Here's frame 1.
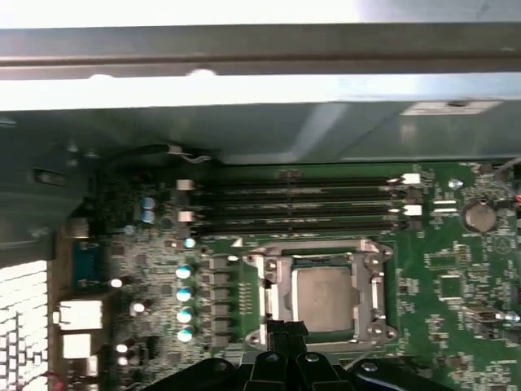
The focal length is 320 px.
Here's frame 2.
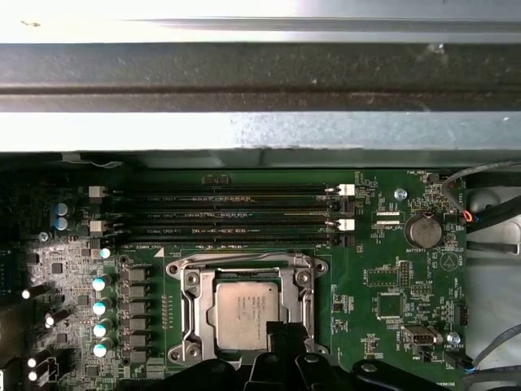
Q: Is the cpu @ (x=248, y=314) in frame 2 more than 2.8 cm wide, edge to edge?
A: Yes.
